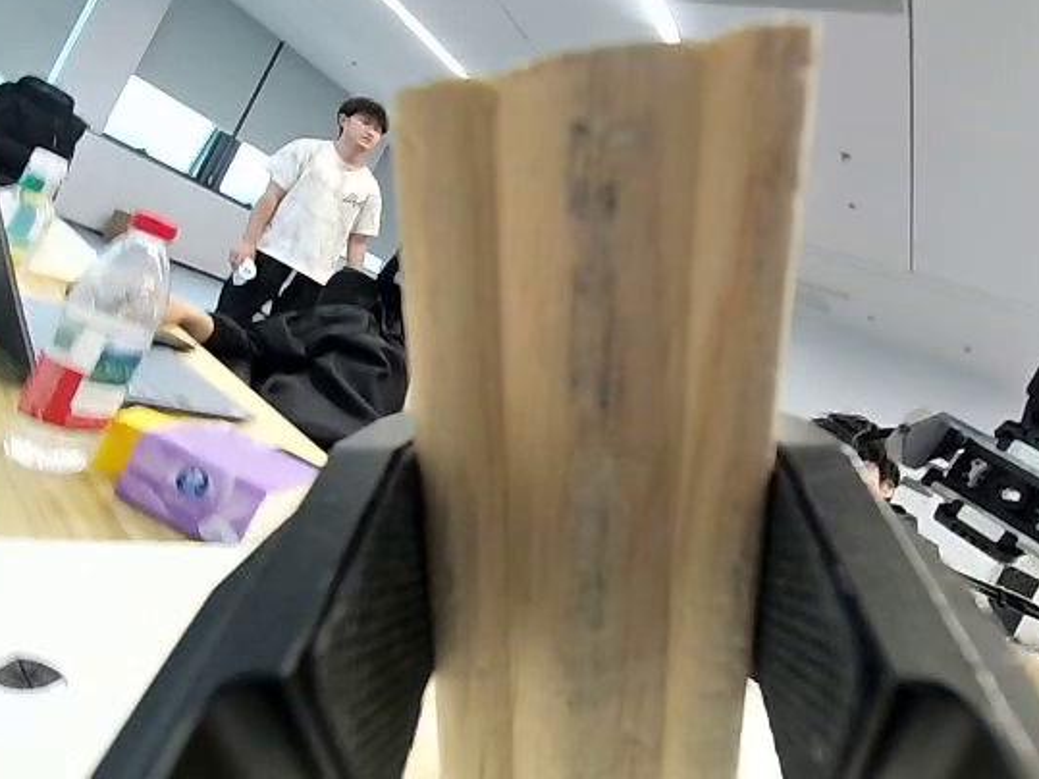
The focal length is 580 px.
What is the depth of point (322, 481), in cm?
7.0
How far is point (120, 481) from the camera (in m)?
0.491
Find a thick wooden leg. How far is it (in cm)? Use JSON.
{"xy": [600, 201], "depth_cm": 6.3}
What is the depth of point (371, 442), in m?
0.077
